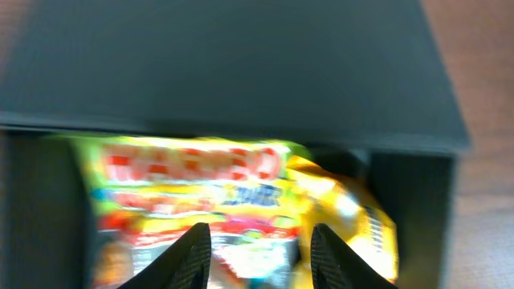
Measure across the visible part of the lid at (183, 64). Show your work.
Real size ≈ 19.2 cm
Endpoints: (10, 57), (447, 76)
Size in pixels = √((447 - 10)² + (76 - 57)²) = 437 px
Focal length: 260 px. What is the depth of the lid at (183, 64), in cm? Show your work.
Depth = focal length × real size / size in pixels = 260 × 19.2 / 437 = 11.4 cm
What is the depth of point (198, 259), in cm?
8.2
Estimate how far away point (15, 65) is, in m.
0.098
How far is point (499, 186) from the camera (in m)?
0.218
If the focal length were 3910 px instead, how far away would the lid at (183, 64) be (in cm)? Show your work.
Depth = focal length × real size / size in pixels = 3910 × 19.2 / 437 = 171.8 cm
